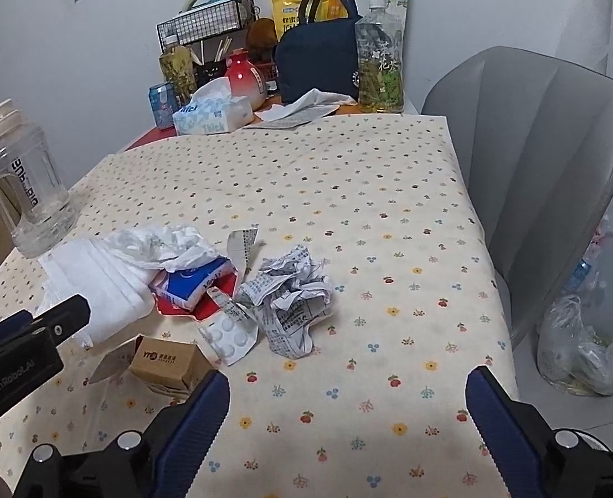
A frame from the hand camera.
Q: I need to know which of point (x=507, y=240) and point (x=450, y=332) is farther from the camera.
(A) point (x=507, y=240)
(B) point (x=450, y=332)
A: (A) point (x=507, y=240)
Q: Ranking point (x=91, y=364) and point (x=554, y=256) by distance from the camera, which comes out farther?
(A) point (x=91, y=364)
(B) point (x=554, y=256)
A: (B) point (x=554, y=256)
Q: Measure the straight-line distance from point (x=91, y=364) to point (x=554, y=256).
(A) 45.5 inches
(B) 24.2 inches
(C) 85.6 inches
A: (B) 24.2 inches
Q: Which is closer: point (x=284, y=296), point (x=333, y=124)?
(A) point (x=333, y=124)
(B) point (x=284, y=296)
A: (B) point (x=284, y=296)
Q: From the viewpoint of this shot, is point (x=191, y=189) under 10 inches away?
(A) Yes
(B) No
A: (B) No
Q: how far point (x=284, y=296) from point (x=450, y=332)
(A) 12.1 inches
(B) 4.5 inches
(C) 7.4 inches
A: (B) 4.5 inches
Q: Not the pixel distance, the real one: how far is point (x=507, y=240) from point (x=333, y=124)?
(A) 10.8 inches
(B) 16.5 inches
A: (B) 16.5 inches
